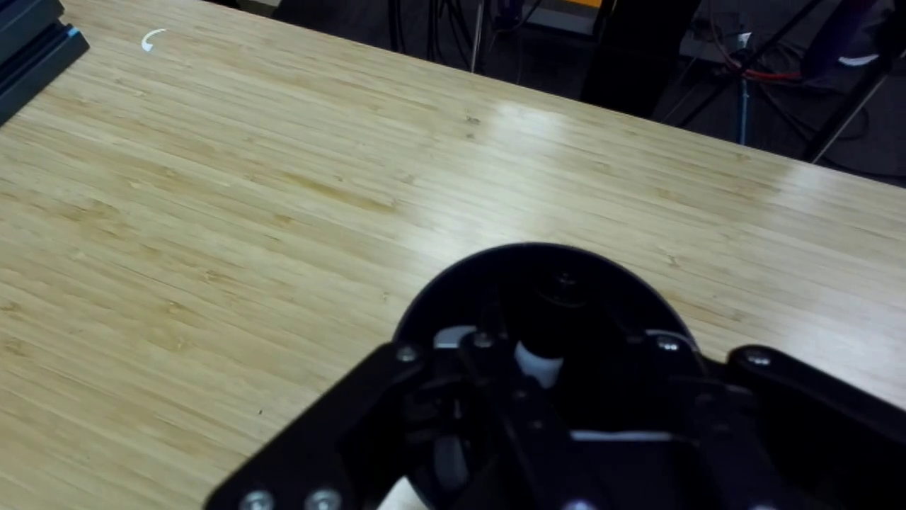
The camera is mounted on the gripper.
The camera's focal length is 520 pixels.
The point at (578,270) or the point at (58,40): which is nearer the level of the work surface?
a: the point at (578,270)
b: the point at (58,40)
b: the point at (58,40)
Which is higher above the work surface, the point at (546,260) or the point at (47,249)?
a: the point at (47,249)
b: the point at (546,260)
b: the point at (546,260)
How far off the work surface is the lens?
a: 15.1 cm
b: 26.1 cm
b: 26.1 cm
